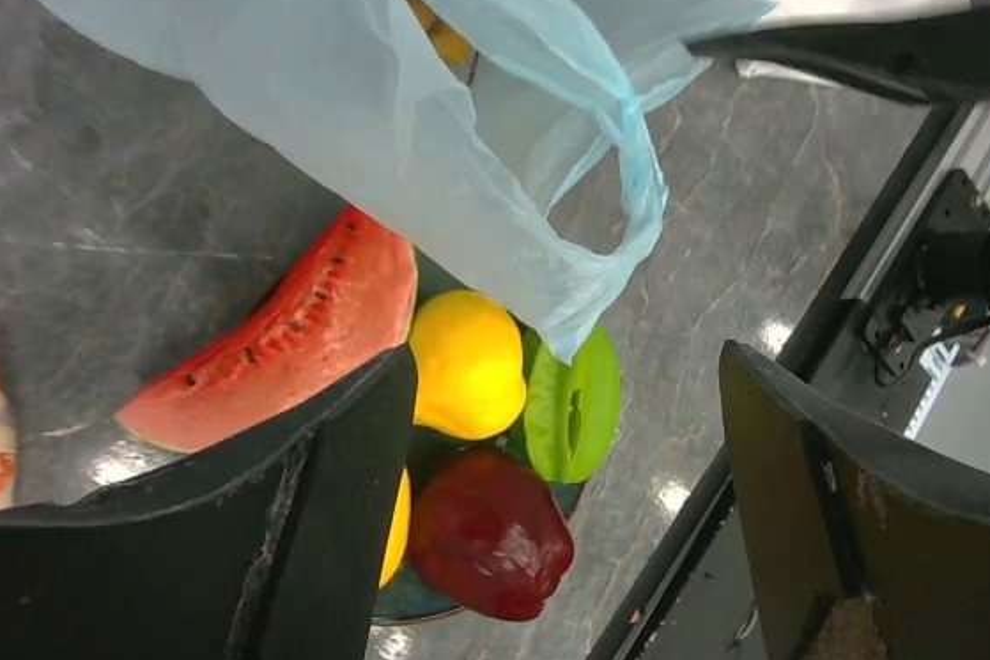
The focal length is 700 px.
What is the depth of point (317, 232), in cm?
36.8
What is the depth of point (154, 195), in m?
0.333
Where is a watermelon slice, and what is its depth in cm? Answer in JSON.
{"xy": [340, 306], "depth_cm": 32.2}
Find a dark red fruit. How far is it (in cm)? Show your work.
Pixel: (489, 545)
Endpoints: (422, 492), (561, 577)
Apparent size = √((561 - 422)² + (577 - 492)²) = 163 px
Actual size ≈ 8.0 cm
Depth = focal length · actual size / apparent size = 700 · 8.0 / 163 = 34.4 cm
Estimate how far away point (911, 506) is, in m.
0.067
